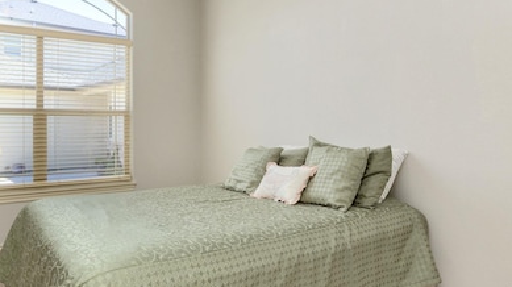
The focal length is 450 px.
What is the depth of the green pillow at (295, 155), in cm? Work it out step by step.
Edge pixels: (279, 156), (307, 156)
Real size ≈ 18.0 cm
Size in pixels = 307 − 279 = 28 px
Distance from the camera = focal length × real size / size in pixels = 450 × 18.0 / 28 = 289.3 cm
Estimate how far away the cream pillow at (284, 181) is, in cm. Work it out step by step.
Edge pixels: (251, 195), (317, 167)
Real size ≈ 43.1 cm
Size in pixels = √((317 − 251)² + (195 − 167)²) = 72 px
Distance from the camera = focal length × real size / size in pixels = 450 × 43.1 / 72 = 269.4 cm
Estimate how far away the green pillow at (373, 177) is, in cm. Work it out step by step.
Edge pixels: (386, 146), (366, 208)
Real size ≈ 36.4 cm
Size in pixels = √((386 − 366)² + (208 − 146)²) = 65 px
Distance from the camera = focal length × real size / size in pixels = 450 × 36.4 / 65 = 252.0 cm
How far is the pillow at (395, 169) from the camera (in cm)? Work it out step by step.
Edge pixels: (396, 149), (382, 201)
Real size ≈ 31.6 cm
Size in pixels = √((396 − 382)² + (201 − 149)²) = 54 px
Distance from the camera = focal length × real size / size in pixels = 450 × 31.6 / 54 = 263.3 cm
